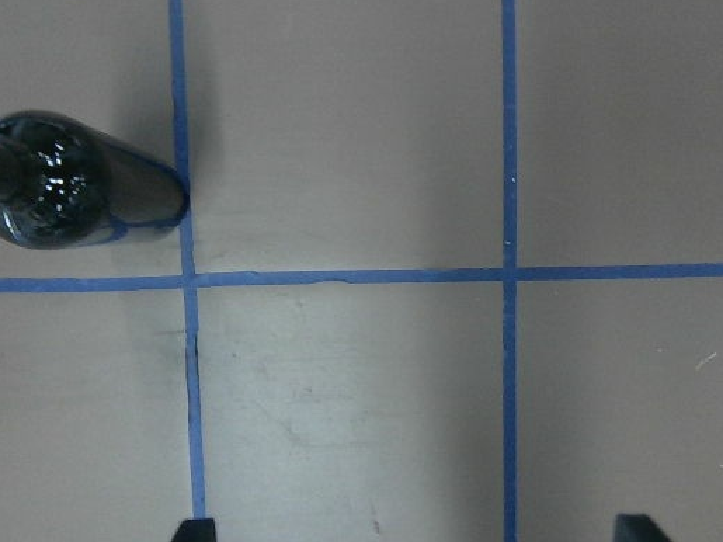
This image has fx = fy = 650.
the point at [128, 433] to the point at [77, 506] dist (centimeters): 7.3
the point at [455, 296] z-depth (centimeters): 48.6
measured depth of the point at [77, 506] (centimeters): 50.2
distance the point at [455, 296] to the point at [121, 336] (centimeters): 25.5
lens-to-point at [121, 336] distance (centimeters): 49.4
